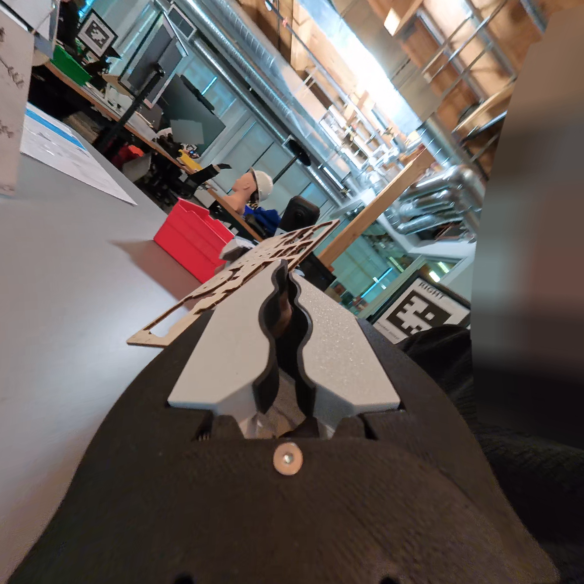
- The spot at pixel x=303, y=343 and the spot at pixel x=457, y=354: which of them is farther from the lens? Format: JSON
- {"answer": "spot at pixel x=457, y=354"}
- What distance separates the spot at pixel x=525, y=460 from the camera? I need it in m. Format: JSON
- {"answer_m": 0.204}
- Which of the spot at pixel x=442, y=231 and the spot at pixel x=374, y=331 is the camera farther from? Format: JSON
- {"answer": "spot at pixel x=442, y=231"}
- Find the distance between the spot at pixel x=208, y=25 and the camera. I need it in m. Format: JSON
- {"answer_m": 4.409}
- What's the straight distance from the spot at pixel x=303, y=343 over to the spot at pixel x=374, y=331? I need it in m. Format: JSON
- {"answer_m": 0.026}
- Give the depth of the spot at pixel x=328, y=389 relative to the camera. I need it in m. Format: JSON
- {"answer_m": 0.068}
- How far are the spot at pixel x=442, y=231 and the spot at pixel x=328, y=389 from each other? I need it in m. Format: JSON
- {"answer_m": 4.681}
